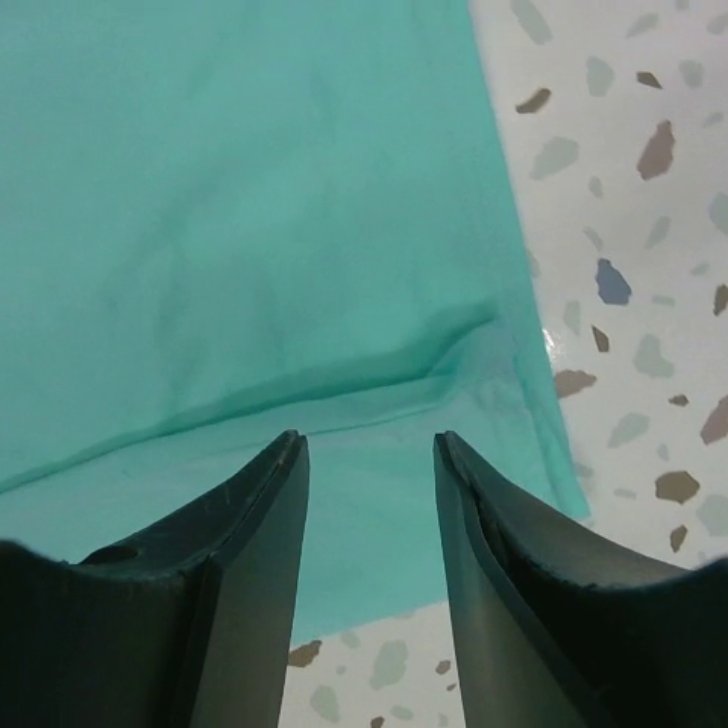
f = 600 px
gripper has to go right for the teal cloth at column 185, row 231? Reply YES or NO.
NO
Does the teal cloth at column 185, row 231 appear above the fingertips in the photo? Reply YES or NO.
YES
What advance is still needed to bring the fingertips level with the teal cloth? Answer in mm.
103
